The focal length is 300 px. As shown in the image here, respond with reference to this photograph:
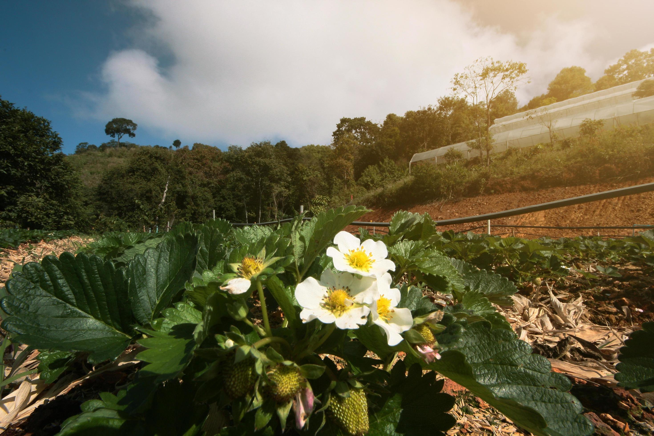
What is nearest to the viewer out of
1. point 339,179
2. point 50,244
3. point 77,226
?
point 50,244

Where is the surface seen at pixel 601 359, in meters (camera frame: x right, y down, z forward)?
(1.02, 0.53, 1.12)

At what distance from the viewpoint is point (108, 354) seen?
566 millimetres

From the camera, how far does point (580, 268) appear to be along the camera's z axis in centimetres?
197

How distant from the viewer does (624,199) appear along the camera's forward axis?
11789mm

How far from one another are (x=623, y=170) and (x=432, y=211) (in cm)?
805

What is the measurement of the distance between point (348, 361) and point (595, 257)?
259cm

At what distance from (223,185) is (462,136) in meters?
27.0

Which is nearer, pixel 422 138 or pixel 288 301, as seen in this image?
pixel 288 301

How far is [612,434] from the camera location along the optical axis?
72cm

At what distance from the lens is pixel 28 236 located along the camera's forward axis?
5.96 m

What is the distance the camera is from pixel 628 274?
5.85 ft

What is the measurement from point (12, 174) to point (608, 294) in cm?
1944

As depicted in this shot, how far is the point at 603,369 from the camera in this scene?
1020 millimetres

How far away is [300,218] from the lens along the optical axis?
2.64 feet

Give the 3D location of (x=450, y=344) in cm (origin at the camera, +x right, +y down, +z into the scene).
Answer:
(22, 23, 53)

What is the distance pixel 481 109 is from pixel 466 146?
10.0 feet

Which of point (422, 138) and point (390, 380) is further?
point (422, 138)

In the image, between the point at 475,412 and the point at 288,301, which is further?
the point at 475,412

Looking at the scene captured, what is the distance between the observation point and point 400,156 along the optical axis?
3362 cm

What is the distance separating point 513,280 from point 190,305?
188cm

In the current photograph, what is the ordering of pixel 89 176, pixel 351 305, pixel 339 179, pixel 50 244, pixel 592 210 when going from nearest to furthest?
pixel 351 305 < pixel 50 244 < pixel 592 210 < pixel 339 179 < pixel 89 176

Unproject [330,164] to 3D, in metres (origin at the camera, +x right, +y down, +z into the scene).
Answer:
(0.30, -5.32, 29.58)
